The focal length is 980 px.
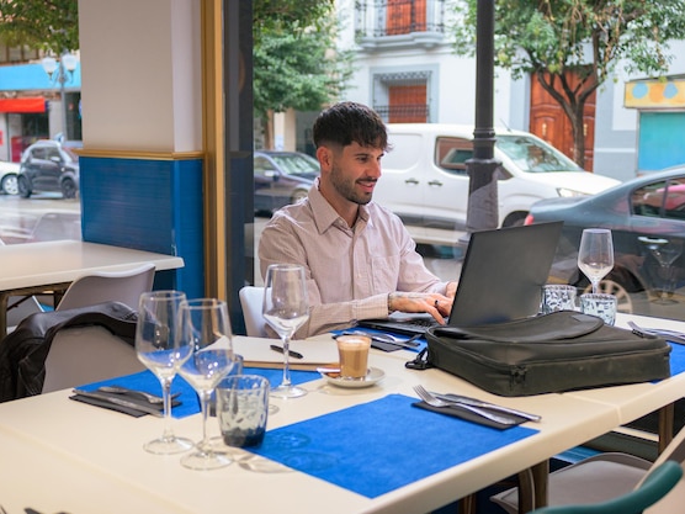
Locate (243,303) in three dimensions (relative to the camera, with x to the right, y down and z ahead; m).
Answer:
(-0.31, 0.15, 3.06)

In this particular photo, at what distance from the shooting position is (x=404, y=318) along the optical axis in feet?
9.76

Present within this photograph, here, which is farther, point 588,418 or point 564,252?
point 564,252

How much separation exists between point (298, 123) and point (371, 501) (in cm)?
355

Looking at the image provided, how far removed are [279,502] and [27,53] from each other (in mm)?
4640

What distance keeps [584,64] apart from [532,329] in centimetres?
184

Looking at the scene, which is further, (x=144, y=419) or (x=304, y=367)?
(x=304, y=367)

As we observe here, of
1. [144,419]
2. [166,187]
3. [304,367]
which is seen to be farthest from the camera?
[166,187]

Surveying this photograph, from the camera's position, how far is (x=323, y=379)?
229 cm

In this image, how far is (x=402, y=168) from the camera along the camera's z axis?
4466mm

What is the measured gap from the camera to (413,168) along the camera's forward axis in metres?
4.43

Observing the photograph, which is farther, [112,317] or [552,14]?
[552,14]

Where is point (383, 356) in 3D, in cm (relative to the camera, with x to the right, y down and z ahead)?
(11, 26, 253)

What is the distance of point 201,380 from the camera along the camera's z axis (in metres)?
1.72

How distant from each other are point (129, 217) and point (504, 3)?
2.14 m

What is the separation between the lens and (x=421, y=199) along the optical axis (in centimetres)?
445

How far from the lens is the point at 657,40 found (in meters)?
3.79

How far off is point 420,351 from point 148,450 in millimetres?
946

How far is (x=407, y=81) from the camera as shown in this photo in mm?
4443

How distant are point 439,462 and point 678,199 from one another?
2.46 m

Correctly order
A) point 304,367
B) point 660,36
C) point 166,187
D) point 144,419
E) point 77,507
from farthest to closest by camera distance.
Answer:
1. point 166,187
2. point 660,36
3. point 304,367
4. point 144,419
5. point 77,507

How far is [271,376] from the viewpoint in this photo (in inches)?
90.3

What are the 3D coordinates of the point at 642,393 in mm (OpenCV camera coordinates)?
(682, 311, 2223)
